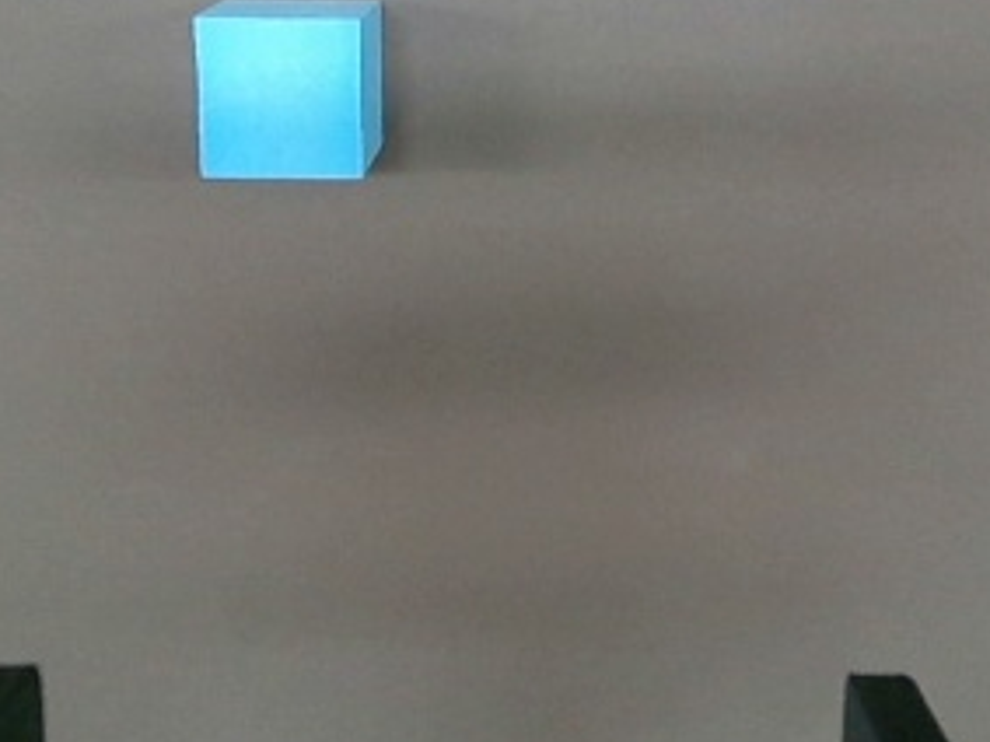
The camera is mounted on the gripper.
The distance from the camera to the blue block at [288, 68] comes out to 49 cm.
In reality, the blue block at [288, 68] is 6 cm wide.
